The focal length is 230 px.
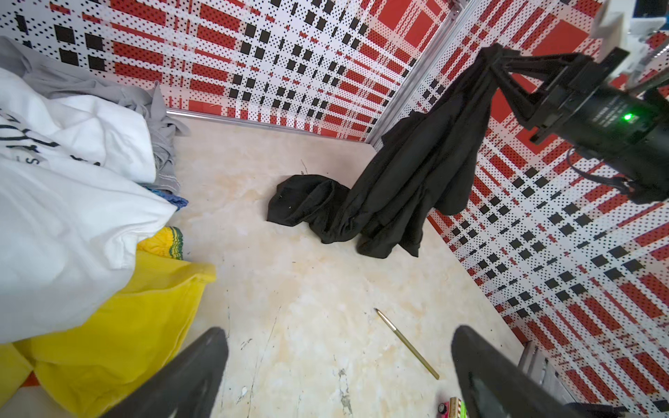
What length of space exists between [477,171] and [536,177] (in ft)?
0.433

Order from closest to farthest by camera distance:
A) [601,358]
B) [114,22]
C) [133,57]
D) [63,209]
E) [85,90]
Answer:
[63,209], [85,90], [114,22], [133,57], [601,358]

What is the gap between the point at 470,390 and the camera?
8.3 centimetres

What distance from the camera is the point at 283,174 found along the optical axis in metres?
0.512

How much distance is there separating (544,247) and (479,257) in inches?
5.82

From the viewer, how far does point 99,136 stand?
227 millimetres

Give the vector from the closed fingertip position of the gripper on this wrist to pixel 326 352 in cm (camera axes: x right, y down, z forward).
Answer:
(-1.6, 13.8, 23.2)

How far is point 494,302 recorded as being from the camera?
26.04 inches

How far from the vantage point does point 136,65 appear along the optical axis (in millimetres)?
423

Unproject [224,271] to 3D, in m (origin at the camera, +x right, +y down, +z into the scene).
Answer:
(-0.157, 0.083, 0.322)

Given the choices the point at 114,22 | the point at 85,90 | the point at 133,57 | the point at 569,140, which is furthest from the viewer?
the point at 133,57

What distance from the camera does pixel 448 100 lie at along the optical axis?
12.98 inches

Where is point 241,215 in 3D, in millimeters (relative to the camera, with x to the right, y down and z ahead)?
(-162, 13, 393)

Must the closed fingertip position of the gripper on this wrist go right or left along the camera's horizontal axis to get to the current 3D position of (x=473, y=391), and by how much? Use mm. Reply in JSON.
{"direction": "right", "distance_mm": 48}

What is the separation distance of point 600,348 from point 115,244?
2.848 feet

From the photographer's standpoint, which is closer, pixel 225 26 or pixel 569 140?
pixel 569 140

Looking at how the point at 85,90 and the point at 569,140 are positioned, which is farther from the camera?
the point at 85,90

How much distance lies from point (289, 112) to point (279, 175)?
24.5cm

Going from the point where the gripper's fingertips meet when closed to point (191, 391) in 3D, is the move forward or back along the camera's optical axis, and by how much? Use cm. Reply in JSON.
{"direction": "back", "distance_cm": 1.9}

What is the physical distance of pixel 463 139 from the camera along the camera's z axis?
0.333 m

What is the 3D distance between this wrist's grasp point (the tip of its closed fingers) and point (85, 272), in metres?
0.198

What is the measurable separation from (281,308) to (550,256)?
63.6 cm

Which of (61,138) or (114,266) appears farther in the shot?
(61,138)

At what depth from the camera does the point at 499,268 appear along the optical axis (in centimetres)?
64.5

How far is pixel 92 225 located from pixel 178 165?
23.0 centimetres

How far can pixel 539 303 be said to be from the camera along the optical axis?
58.7 centimetres

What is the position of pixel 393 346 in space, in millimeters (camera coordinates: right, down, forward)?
(90, 213, 385)
